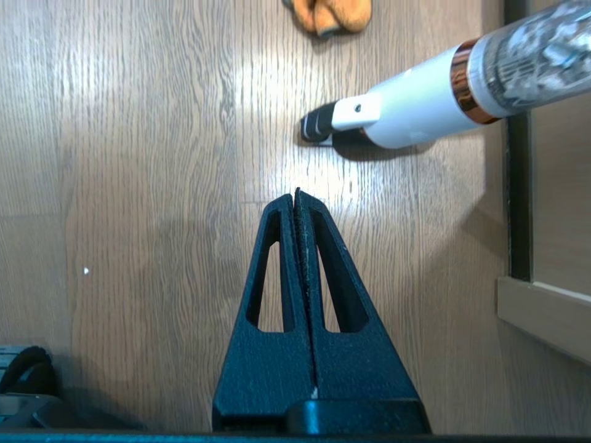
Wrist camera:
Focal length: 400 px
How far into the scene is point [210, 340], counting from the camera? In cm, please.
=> Around 55.7 centimeters.
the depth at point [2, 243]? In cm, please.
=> Around 52.8 centimeters.
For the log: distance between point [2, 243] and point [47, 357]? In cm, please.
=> Around 17.4 centimeters.
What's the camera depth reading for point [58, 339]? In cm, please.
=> Around 53.9 centimeters.
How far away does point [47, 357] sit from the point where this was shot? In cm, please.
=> Around 51.7 centimeters.
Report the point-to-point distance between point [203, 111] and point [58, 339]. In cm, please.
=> Around 38.8 centimeters.
